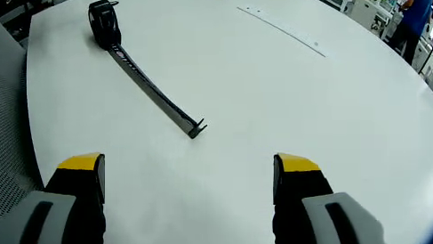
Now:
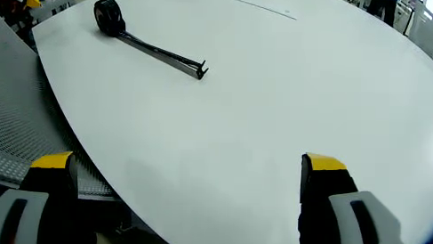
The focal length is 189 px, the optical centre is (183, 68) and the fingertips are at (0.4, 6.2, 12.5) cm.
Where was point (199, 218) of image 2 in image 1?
out of view
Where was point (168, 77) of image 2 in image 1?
[156, 126]
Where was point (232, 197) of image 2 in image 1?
out of view
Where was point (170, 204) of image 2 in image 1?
out of view
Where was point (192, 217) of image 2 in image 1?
out of view
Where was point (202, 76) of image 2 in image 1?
[197, 135]
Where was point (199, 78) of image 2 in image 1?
[192, 137]
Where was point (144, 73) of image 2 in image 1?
[127, 113]
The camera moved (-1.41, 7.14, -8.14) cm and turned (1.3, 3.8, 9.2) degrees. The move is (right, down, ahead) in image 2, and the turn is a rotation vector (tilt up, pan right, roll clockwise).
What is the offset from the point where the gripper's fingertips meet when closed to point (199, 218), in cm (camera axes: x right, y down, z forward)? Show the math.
Match in image 1: out of view, so can't triangulate
Estimated depth ≈ 14.6 cm
Right of the camera ≈ 1.7 cm
Down from the camera ≈ 15.2 cm
From the fingertips = (right, down, depth) − fingertips = (1.7, 15.2, 14.6) − (0.4, 6.2, 12.5) = (1.3, 9.0, 2.1) cm
If I closed now, would that point be between the fingertips? no
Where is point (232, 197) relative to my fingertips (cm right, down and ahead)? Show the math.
Match in image 1: out of view, so can't triangulate
Estimated depth ≈ 16.2 cm
Right of the camera ≈ 5.3 cm
Down from the camera ≈ 13.7 cm
From the fingertips = (right, down, depth) − fingertips = (5.3, 13.7, 16.2) − (0.4, 6.2, 12.5) = (4.9, 7.5, 3.7) cm
If I closed now, would that point be between the fingertips? no
